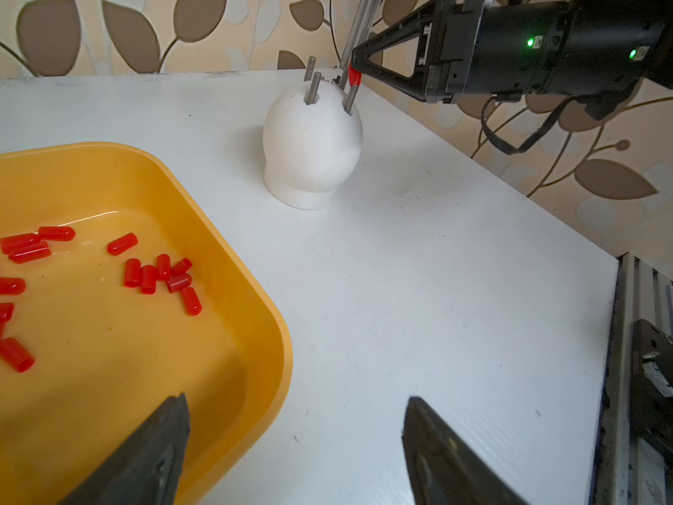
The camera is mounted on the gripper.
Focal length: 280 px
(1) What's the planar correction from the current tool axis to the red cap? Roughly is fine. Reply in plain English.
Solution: The move is 6 cm to the right and 11 cm up.
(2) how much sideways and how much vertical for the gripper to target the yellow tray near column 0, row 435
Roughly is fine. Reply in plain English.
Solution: Jog 17 cm to the left and 7 cm down.
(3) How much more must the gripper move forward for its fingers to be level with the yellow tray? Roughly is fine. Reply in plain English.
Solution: 4 cm ahead.
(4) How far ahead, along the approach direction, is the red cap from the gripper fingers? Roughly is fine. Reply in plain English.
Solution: It's 28 cm.
